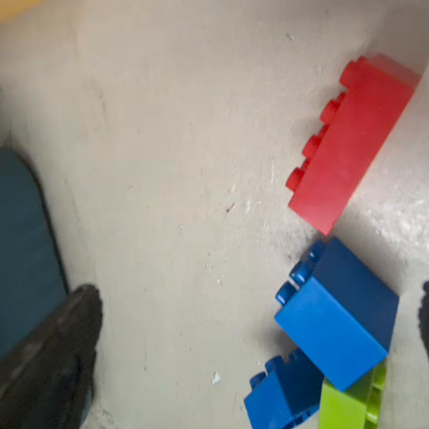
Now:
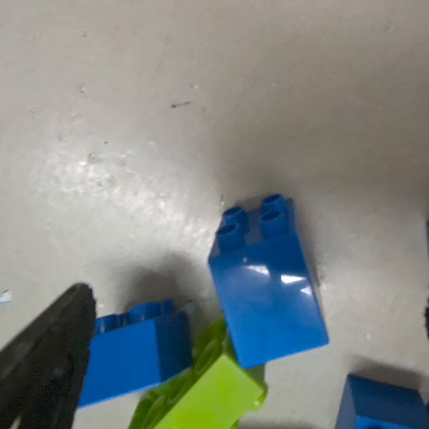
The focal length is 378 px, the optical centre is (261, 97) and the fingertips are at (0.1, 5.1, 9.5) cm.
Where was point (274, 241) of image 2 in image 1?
[304, 289]
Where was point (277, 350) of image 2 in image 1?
[357, 370]
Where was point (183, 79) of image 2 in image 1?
[222, 190]
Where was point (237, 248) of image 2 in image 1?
[289, 299]
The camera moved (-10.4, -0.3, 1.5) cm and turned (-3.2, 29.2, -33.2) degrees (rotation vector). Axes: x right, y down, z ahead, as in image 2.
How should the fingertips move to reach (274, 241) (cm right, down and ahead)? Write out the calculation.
Match in image 1: (304, 289)
Lens distortion: small
With the camera's turn undone = (304, 289) rotated by (3.2, -29.2, 33.2) degrees = (-11, 222)
Shift in x = -11 - 274 = -285 px
Pixels from centre = -11 - 261 = -272 px
Depth = (focal length * move right - pixels from centre * move ahead) / shift = (378 * (-10.4) - (-272) * 1.5) / (-285) = (-3931.2 - (-408)) / (-285) = -3523.2 / (-285) = 12.4 cm
Right of the camera: about 0.4 cm
Down from the camera: about 4.4 cm
Offset = (right, down, depth) - fingertips = (0.4, 4.4, 12.4) - (0.1, 5.1, 9.5) = (0.3, -0.7, 2.9) cm
Is that point where the fingertips would close? no
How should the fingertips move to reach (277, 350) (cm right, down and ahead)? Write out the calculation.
Match in image 1: (357, 370)
Lens distortion: small
With the camera's turn undone = (357, 370) rotated by (3.2, -29.2, 33.2) degrees = (-3, 318)
Shift in x = -3 - 277 = -280 px
Pixels from centre = -3 - 261 = -264 px
Depth = (focal length * move right - pixels from centre * move ahead) / shift = (378 * (-10.4) - (-264) * 1.5) / (-280) = (-3931.2 - (-396)) / (-280) = -3535.2 / (-280) = 12.6 cm
Right of the camera: about 0.6 cm
Down from the camera: about 7.9 cm
Offset = (right, down, depth) - fingertips = (0.6, 7.9, 12.6) - (0.1, 5.1, 9.5) = (0.5, 2.8, 3.1) cm
Is that point where the fingertips would close? no
